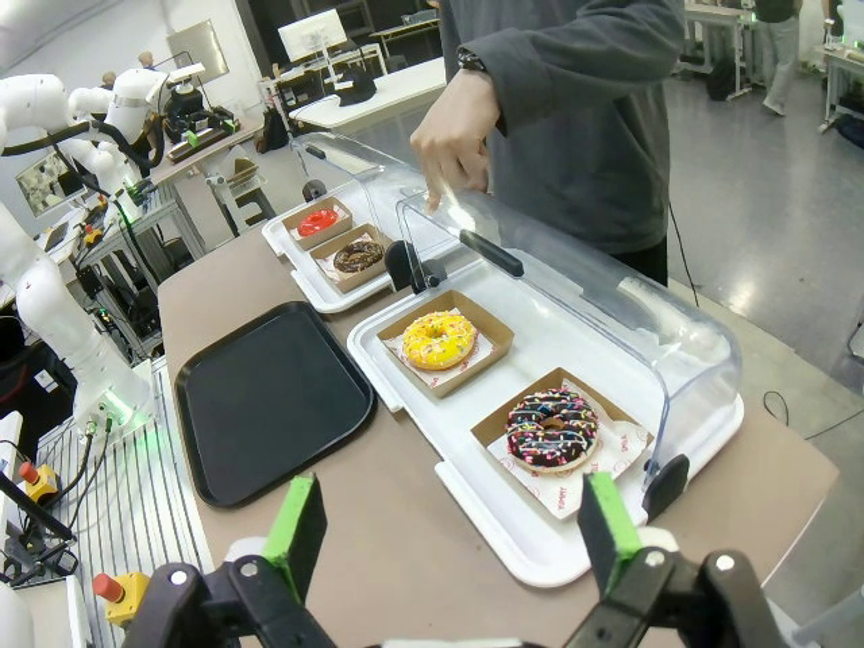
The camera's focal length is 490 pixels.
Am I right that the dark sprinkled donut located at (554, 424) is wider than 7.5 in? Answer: No
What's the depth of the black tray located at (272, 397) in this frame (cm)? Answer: About 64.9 cm from the camera.
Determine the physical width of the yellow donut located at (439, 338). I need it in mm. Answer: Best guess: 89 mm.
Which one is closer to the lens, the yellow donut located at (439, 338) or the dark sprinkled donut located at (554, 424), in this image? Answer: The dark sprinkled donut is nearer the lens.
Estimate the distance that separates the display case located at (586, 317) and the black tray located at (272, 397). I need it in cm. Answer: approx 46.1 cm
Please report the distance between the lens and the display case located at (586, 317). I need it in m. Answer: Depth: 0.351 m.
